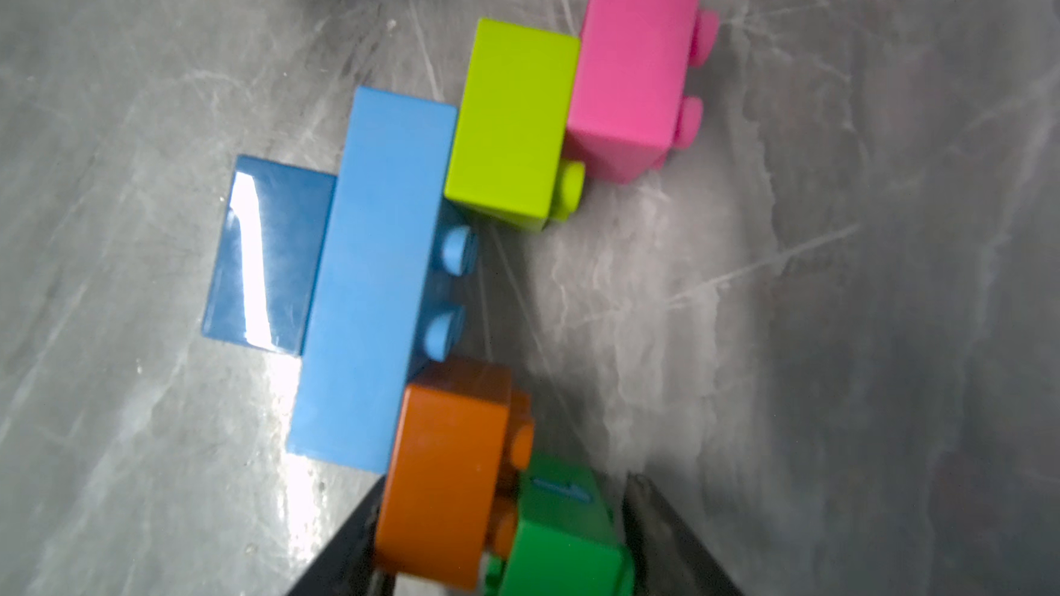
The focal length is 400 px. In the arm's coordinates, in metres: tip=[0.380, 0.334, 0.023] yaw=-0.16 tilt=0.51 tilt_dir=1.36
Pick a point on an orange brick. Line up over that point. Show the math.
Orange brick: pixel (464, 438)
Spot straight below the gripper: (503, 497)
Gap right in the image: about -0.009 m
Gap up in the image: about 0.022 m
Image right, in the arm's axes = (cos(yaw), sin(yaw)) = (cos(-0.16), sin(-0.16)) = (0.987, -0.159)
Image up, in the arm's axes = (-sin(yaw), cos(yaw)) = (0.159, 0.987)
Move = gap right * image right + gap up * image up = -0.009 * (0.987, -0.159) + 0.022 * (0.159, 0.987) = (-0.005, 0.023) m
New position = tip + move = (0.380, 0.334) + (-0.005, 0.023) = (0.375, 0.357) m
Length of the move = sqrt((-0.005)^2 + 0.023^2) = 0.024 m
Lined up before moving (within 0.02 m)? 0.024 >= 0.02, so no
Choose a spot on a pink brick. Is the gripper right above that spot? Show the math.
Pink brick: pixel (648, 32)
Spot straight below the gripper: (503, 497)
Gap right in the image: about 0.024 m
Gap up in the image: about 0.089 m
Image right, in the arm's axes = (cos(yaw), sin(yaw)) = (cos(-0.16), sin(-0.16)) = (0.987, -0.159)
Image up, in the arm's axes = (-sin(yaw), cos(yaw)) = (0.159, 0.987)
Move = gap right * image right + gap up * image up = 0.024 * (0.987, -0.159) + 0.089 * (0.159, 0.987) = (0.038, 0.084) m
New position = tip + move = (0.380, 0.334) + (0.038, 0.084) = (0.418, 0.418) m
Length of the move = sqrt(0.038^2 + 0.084^2) = 0.092 m
Lined up (within 0.02 m)? 0.092 >= 0.02, so no
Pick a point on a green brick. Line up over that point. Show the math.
Green brick: pixel (511, 177)
Spot straight below the gripper: (503, 497)
Gap right in the image: about 0.000 m
Gap up in the image: about 0.065 m
Image right, in the arm's axes = (cos(yaw), sin(yaw)) = (cos(-0.16), sin(-0.16)) = (0.987, -0.159)
Image up, in the arm's axes = (-sin(yaw), cos(yaw)) = (0.159, 0.987)
Move = gap right * image right + gap up * image up = 0.000 * (0.987, -0.159) + 0.065 * (0.159, 0.987) = (0.010, 0.064) m
New position = tip + move = (0.380, 0.334) + (0.010, 0.064) = (0.390, 0.398) m
Length of the move = sqrt(0.010^2 + 0.064^2) = 0.065 m
Lined up before moving (within 0.02 m)? 0.065 >= 0.02, so no
